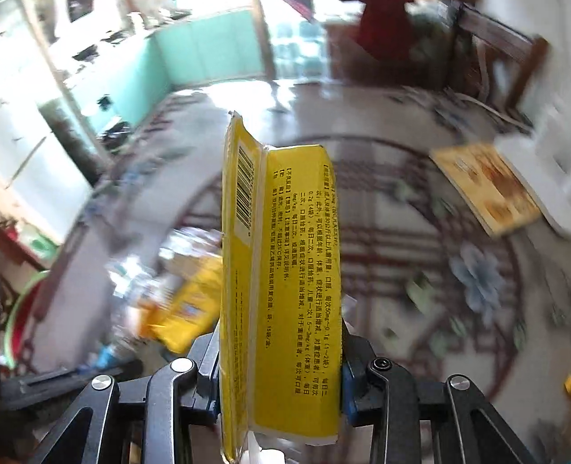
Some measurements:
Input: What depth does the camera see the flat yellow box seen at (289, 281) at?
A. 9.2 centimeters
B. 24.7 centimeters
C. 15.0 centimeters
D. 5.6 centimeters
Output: A
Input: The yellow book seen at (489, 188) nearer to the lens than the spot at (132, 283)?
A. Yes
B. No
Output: B
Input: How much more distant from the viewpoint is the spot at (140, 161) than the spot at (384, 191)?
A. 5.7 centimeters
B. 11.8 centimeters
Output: B
